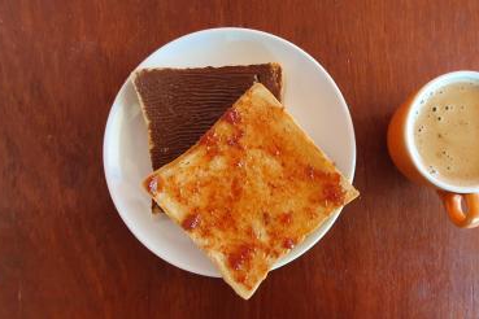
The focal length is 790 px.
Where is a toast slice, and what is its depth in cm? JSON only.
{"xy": [249, 189], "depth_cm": 53.3}
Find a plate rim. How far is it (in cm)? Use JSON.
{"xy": [226, 30], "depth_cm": 54.7}
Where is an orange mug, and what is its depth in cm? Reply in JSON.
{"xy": [414, 161], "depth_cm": 52.3}
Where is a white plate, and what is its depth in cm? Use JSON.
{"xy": [221, 51], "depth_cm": 55.7}
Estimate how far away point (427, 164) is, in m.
0.54
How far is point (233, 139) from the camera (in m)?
0.54
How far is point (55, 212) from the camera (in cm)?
56.6
